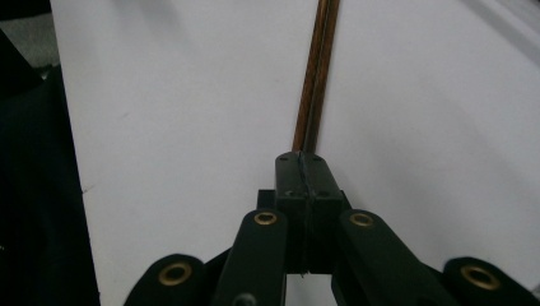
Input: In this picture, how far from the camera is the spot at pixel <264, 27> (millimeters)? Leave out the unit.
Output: 173
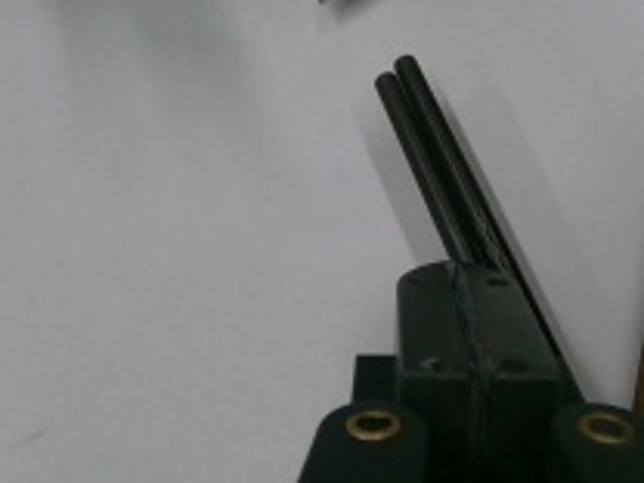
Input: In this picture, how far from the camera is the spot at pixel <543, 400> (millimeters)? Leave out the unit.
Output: 68
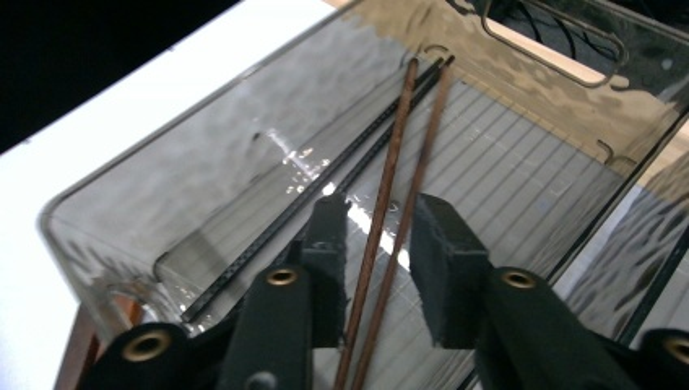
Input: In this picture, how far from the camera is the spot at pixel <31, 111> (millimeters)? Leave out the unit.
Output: 276
